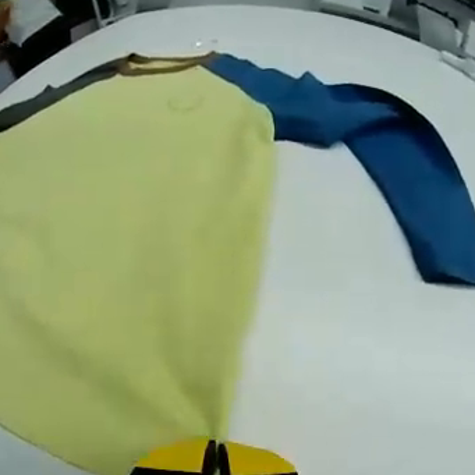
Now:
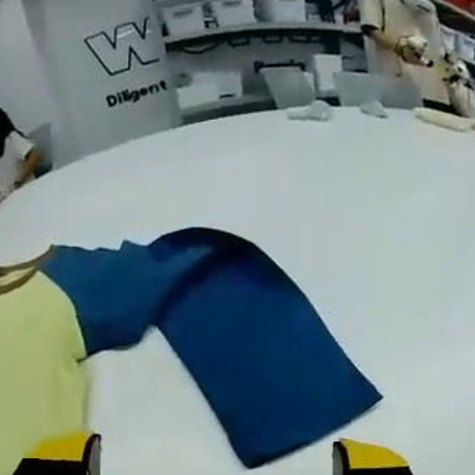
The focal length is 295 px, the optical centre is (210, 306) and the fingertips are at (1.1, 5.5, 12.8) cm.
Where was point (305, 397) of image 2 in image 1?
[463, 251]
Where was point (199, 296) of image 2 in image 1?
[383, 140]
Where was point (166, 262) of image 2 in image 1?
[351, 104]
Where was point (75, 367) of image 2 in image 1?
[268, 141]
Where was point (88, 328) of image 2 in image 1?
[277, 117]
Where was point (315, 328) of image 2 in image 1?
[468, 209]
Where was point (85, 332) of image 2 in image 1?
[275, 118]
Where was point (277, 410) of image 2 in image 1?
[447, 248]
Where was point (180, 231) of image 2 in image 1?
[365, 87]
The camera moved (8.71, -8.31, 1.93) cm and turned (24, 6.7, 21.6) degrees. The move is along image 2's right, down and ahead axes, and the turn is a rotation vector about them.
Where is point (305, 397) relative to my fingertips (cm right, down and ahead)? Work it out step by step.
Match in image 1: (463, 251)
Lens distortion: too large to triangulate
Estimated depth ≈ 16.1 cm
Right of the camera ≈ 5.6 cm
Down from the camera ≈ 5.4 cm
From the fingertips = (right, down, depth) - fingertips = (5.6, 5.4, 16.1) - (1.1, 5.5, 12.8) = (4.5, -0.1, 3.3) cm
Between the fingers? no
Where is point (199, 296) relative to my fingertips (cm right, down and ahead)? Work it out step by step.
Match in image 1: (383, 140)
Lens distortion: too large to triangulate
Estimated depth ≈ 24.0 cm
Right of the camera = (x - centre x) · depth / focal length = (199 - 210) · 24.0 / 295 = -0.9 cm
Down from the camera = (y - centre y) · depth / focal length = (296 - 306) · 24.0 / 295 = -0.8 cm
From the fingertips = (right, down, depth) - fingertips = (-0.9, -0.8, 24.0) - (1.1, 5.5, 12.8) = (-2.0, -6.3, 11.2) cm
Between the fingers? no
